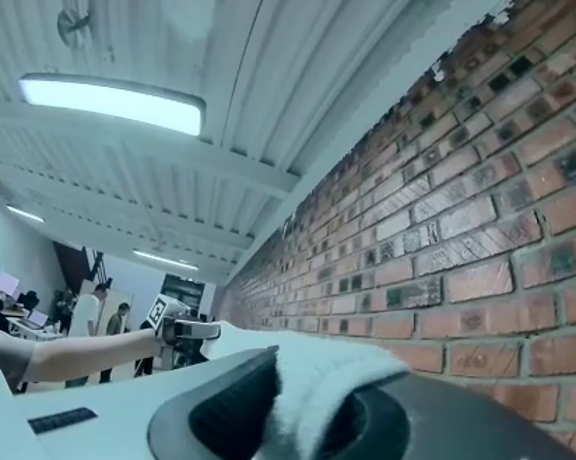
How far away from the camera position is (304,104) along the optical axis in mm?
1147

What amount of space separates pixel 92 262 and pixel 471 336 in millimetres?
7923

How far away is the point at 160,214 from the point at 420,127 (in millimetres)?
2997

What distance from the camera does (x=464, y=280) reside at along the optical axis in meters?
0.291

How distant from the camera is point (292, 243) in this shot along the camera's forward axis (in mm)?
1155

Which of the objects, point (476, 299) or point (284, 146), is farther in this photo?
point (284, 146)

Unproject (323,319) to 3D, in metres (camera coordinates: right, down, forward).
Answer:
(0.118, 0.293, 0.651)

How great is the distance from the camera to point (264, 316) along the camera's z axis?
123.4 centimetres

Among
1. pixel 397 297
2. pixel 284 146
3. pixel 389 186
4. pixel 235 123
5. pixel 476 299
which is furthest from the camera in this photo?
pixel 284 146

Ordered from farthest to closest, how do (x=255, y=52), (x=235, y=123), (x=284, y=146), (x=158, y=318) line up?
(x=284, y=146) → (x=235, y=123) → (x=255, y=52) → (x=158, y=318)

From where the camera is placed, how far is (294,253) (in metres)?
1.100

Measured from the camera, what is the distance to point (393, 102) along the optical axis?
63.3 cm

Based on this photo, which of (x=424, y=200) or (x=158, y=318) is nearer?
(x=158, y=318)

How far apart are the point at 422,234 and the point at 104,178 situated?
305.5cm

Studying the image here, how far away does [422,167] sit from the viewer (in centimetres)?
45.6

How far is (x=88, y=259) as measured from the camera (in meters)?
4.908

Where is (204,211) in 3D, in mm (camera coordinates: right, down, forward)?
(-1026, -232, 2499)

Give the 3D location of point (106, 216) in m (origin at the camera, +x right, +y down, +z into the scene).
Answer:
(-3.161, -0.290, 3.012)

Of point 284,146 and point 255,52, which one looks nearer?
point 255,52

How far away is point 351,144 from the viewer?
846mm

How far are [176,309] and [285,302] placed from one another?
66.6 cm

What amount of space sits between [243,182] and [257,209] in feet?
2.328

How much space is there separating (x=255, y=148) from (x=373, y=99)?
3.148ft
